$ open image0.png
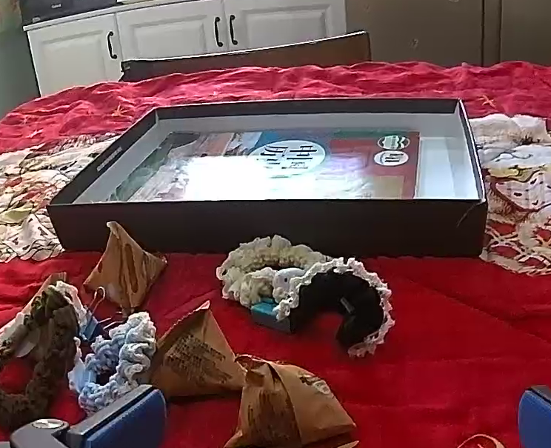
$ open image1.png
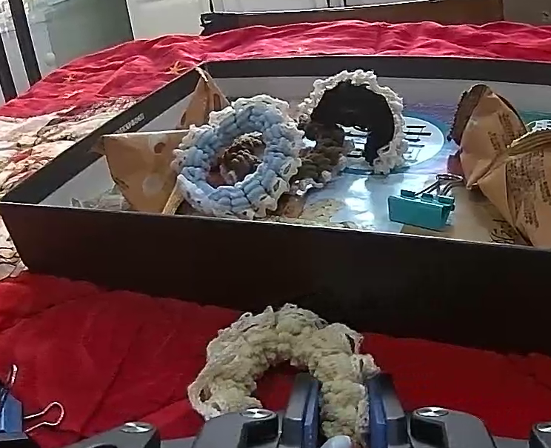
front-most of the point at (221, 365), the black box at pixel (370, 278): The point at (221, 365)
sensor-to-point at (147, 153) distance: 27.3 cm
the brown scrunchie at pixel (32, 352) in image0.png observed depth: 27.8 cm
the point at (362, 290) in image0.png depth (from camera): 26.8 cm
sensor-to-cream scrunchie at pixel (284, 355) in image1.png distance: 15.8 cm
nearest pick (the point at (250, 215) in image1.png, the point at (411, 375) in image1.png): The point at (411, 375) in image1.png
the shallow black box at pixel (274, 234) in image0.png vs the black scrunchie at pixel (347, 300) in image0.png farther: The shallow black box
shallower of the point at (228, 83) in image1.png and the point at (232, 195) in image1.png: The point at (232, 195) in image1.png
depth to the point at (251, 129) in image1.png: 27.3 cm
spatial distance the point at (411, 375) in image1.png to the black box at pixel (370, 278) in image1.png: 3.5 cm
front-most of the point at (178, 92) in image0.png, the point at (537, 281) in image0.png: The point at (537, 281) in image0.png
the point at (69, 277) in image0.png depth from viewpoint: 38.0 cm
